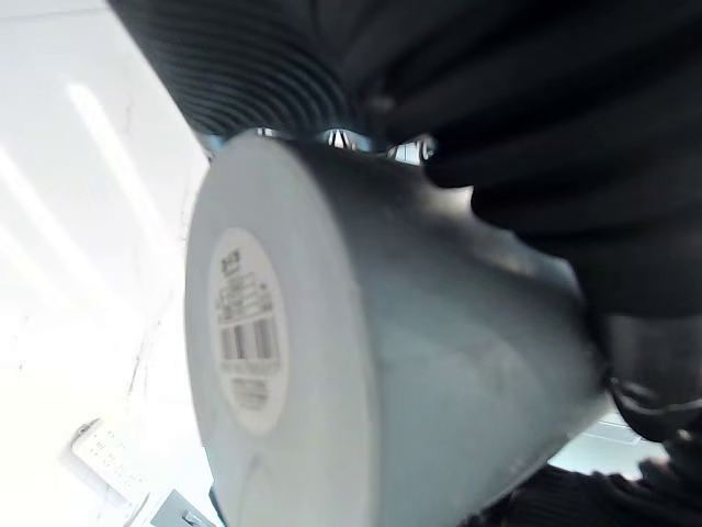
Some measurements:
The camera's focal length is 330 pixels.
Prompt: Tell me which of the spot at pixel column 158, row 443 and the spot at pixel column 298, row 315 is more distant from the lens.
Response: spot at pixel column 158, row 443

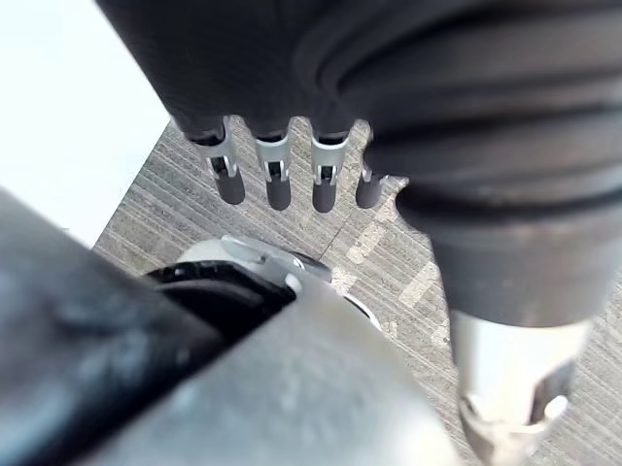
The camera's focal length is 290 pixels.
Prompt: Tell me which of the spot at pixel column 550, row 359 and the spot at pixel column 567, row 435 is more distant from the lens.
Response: spot at pixel column 567, row 435

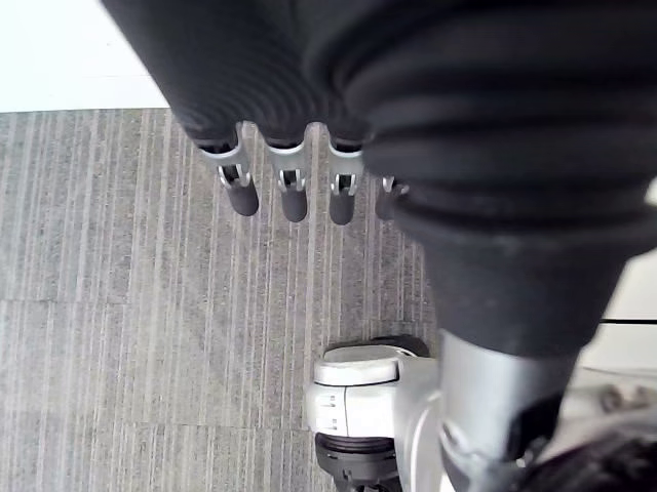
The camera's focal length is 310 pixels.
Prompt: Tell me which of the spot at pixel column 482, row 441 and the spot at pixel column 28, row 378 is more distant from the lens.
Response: spot at pixel column 28, row 378

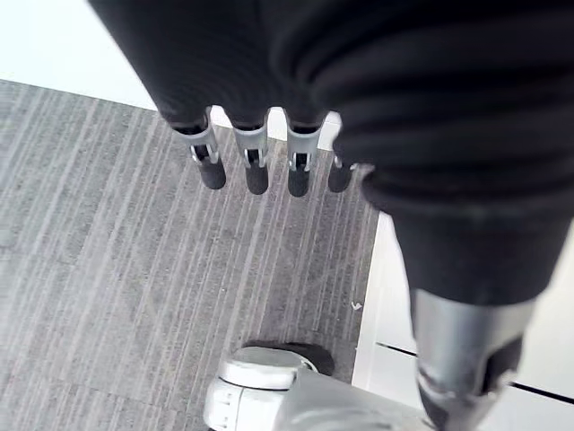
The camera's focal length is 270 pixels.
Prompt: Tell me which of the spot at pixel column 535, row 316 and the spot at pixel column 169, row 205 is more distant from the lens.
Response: spot at pixel column 169, row 205

